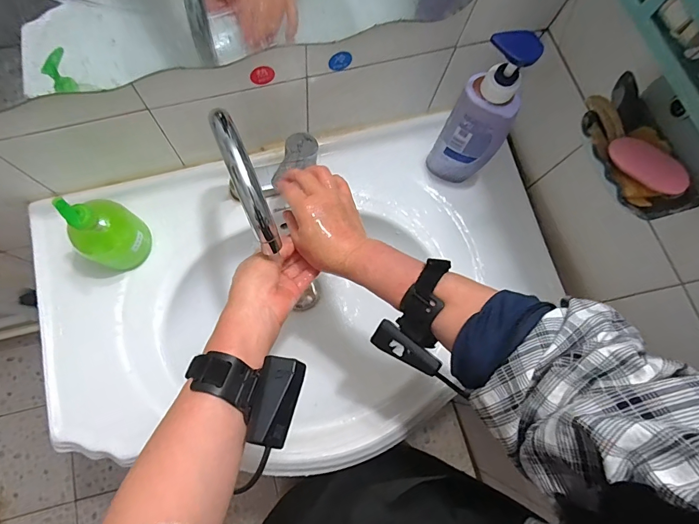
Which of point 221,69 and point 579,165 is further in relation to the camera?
point 579,165

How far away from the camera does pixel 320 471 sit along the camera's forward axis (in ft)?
1.752

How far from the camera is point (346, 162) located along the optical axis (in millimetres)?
638

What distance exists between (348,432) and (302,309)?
23.8 centimetres

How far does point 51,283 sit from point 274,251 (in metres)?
0.400

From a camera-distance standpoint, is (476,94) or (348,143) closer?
(476,94)

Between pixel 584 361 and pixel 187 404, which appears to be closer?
pixel 584 361

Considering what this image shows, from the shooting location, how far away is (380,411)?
556 millimetres

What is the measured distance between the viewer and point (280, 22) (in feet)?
1.800

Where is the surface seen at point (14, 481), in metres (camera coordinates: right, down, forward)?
(-1.042, 0.682, 1.125)

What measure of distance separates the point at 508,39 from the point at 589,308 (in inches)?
10.80

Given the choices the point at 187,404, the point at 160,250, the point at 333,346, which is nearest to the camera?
the point at 187,404

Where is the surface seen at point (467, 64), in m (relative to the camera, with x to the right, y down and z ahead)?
(0.170, -0.291, 0.593)

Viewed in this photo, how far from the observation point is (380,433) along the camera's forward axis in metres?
0.546

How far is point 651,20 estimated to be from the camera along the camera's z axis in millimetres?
312

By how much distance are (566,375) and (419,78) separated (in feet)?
1.678

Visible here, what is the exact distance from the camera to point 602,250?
0.553 metres

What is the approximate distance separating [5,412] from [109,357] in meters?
1.055

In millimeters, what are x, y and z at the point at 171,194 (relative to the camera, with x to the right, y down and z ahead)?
(-290, -110, 612)

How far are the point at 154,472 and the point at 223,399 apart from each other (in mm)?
69

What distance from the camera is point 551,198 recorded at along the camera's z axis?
2.089 ft

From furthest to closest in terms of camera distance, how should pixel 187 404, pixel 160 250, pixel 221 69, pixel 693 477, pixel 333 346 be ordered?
pixel 333 346
pixel 160 250
pixel 221 69
pixel 187 404
pixel 693 477

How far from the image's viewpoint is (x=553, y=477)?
27.8 centimetres
